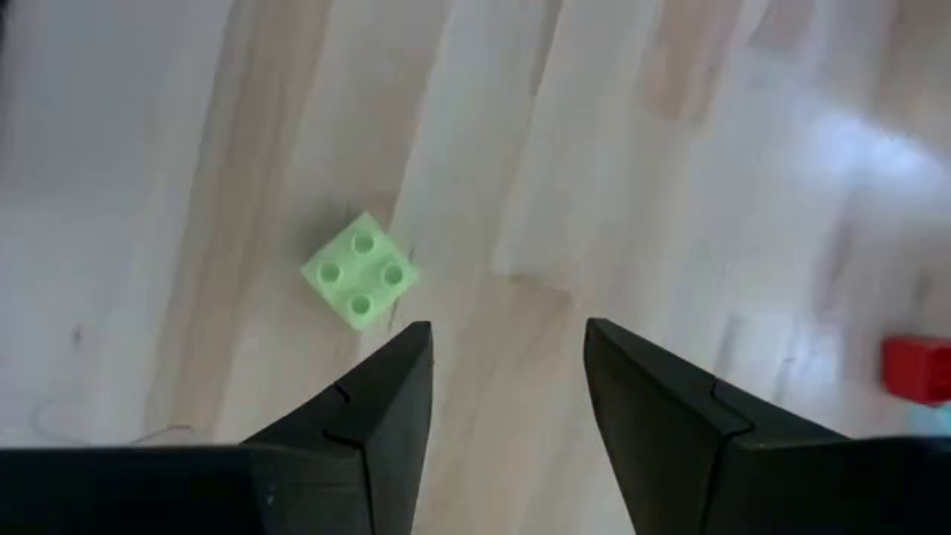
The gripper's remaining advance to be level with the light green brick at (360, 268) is 7.1 cm.
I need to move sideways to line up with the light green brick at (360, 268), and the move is 5.2 cm to the left.
